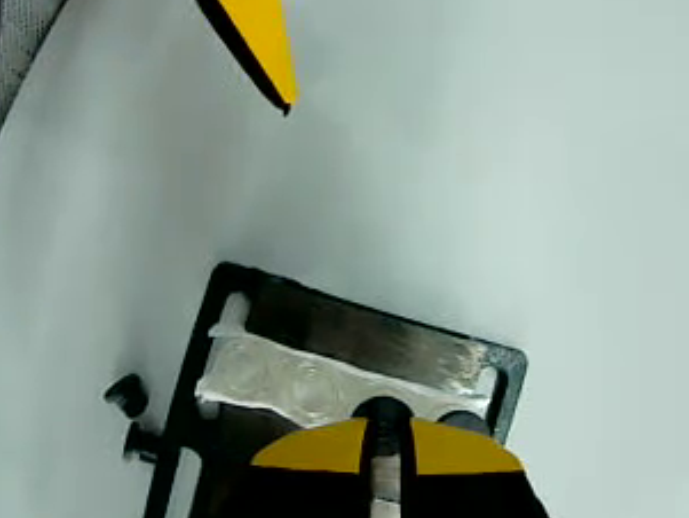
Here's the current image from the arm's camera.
> Tell me how far into the scene the spot at pixel [195, 33] sits, measured from the camera.
approx. 22 centimetres
> How far off is the spot at pixel [561, 170] from whoever took this picture?
approx. 21 centimetres
> What's the depth to the spot at pixel [211, 218]?
approx. 21 centimetres
> Depth estimate for the spot at pixel [252, 436], please.
approx. 19 centimetres
> Find the distance between the spot at pixel [662, 24] and the camera.
approx. 22 centimetres
> Measure the spot at pixel [662, 24] to the spot at pixel [252, 436], straight line.
approx. 31 centimetres
> How far off is the spot at pixel [175, 365] from whoever took this picture?
approx. 20 centimetres
